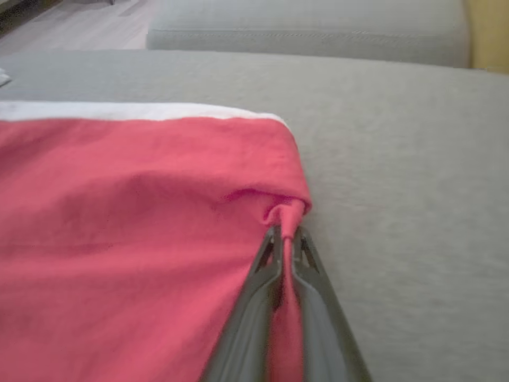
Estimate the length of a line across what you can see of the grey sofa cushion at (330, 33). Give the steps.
Physical size ~ 46.4 cm
Edges: (148, 33), (467, 33)
Size in the image = 467 - 148 = 319 px
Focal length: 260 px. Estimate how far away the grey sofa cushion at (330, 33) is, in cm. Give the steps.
Depth = focal length * physical size / size in the image = 260 * 46.4 / 319 = 37.8 cm
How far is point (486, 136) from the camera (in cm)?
19.3
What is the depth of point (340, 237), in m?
0.14
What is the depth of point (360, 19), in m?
0.40
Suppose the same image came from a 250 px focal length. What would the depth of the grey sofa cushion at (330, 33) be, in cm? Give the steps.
Depth = focal length * physical size / size in the image = 250 * 46.4 / 319 = 36.4 cm
